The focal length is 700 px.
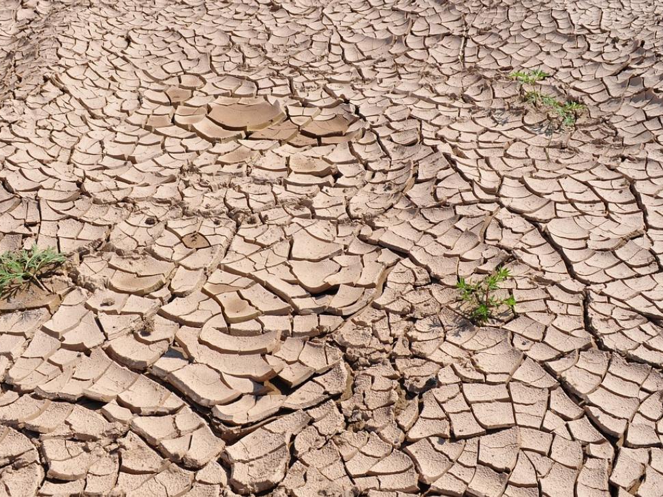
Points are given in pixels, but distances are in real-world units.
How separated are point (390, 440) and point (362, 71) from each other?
2748mm

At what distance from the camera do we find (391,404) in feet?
7.97

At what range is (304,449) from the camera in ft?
7.58

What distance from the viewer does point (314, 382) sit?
8.31ft

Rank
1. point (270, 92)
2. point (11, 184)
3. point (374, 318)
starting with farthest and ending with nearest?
point (270, 92)
point (11, 184)
point (374, 318)

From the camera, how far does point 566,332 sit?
266cm

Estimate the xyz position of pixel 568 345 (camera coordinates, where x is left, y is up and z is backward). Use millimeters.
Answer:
(-890, -364, -2608)

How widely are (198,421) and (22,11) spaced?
3962mm

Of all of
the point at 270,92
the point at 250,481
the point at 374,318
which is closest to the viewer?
the point at 250,481

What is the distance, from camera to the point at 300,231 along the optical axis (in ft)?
10.6

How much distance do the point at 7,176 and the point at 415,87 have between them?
2331mm

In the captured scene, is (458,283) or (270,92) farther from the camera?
(270,92)

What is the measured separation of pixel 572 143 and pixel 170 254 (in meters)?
2.17

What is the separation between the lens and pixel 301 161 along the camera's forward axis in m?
3.69

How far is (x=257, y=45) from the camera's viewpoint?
473 cm

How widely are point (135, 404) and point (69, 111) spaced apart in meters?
2.19

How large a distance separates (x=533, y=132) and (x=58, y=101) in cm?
270

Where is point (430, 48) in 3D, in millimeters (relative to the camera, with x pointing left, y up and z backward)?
(-657, 1319, -4597)

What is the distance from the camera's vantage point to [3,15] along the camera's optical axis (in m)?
5.06

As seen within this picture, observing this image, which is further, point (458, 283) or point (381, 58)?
point (381, 58)

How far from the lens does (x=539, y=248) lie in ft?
10.0

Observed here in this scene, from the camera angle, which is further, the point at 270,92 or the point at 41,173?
the point at 270,92

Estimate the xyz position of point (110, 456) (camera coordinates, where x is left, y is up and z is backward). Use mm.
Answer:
(727, -684, -2305)
